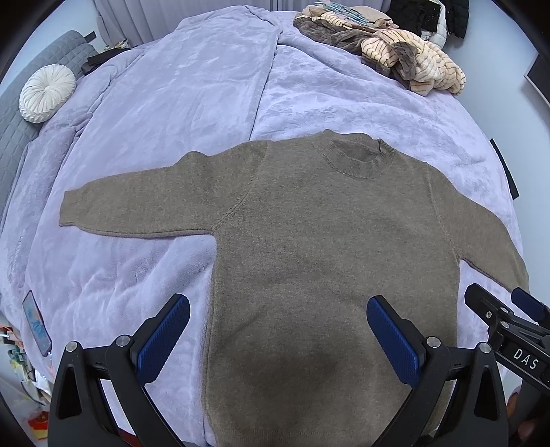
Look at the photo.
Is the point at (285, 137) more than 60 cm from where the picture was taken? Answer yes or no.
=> no
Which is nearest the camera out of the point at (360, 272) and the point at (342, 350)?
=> the point at (342, 350)
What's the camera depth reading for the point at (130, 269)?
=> 28.6 cm
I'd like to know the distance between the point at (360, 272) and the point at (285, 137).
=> 26.9 cm
